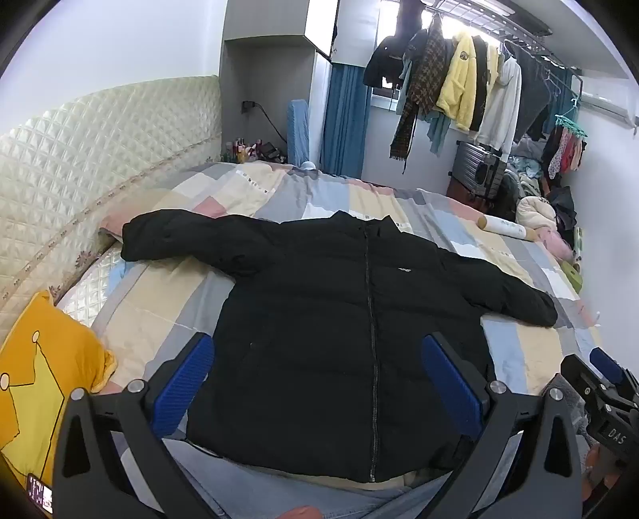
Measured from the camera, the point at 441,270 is 58.0 cm away.
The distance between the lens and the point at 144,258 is 49.6 cm.
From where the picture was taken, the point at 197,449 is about 24.7 cm away.
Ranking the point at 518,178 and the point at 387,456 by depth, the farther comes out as the point at 518,178.
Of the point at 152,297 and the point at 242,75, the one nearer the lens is the point at 152,297.
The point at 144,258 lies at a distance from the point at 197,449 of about 45.0 cm.
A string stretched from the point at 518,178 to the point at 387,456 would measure 233.4 cm.
